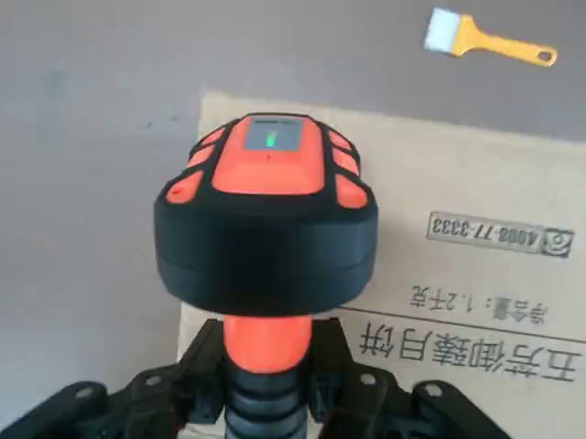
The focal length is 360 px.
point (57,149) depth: 0.425m
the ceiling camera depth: not in view
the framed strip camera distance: 0.182m
